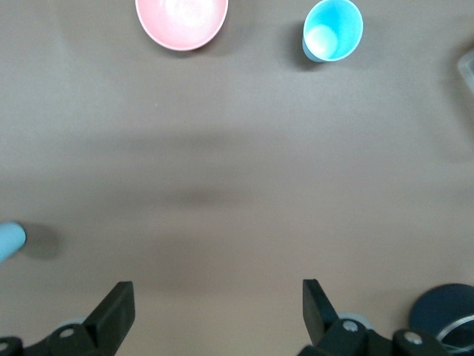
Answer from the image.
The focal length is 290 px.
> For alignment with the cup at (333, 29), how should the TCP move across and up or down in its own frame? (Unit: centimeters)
right by 15.7 cm / up by 25.4 cm
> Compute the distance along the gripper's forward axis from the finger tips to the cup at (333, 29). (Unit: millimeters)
about 296 mm
